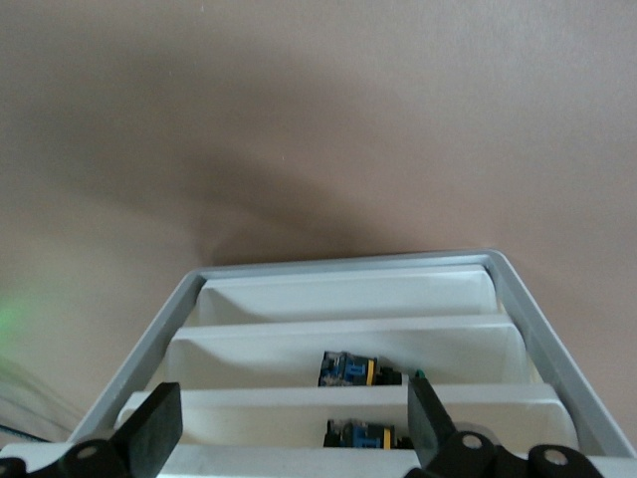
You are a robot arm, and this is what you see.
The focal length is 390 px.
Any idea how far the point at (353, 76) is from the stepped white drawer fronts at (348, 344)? Straight line: 19.5 cm.
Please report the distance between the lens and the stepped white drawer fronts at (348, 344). I'd estimate 28.5 cm.
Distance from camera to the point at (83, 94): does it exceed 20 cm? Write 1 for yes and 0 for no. 1
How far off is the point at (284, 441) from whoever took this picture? Around 23.7 cm.
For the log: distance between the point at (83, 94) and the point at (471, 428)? Around 36.3 cm, point to point.
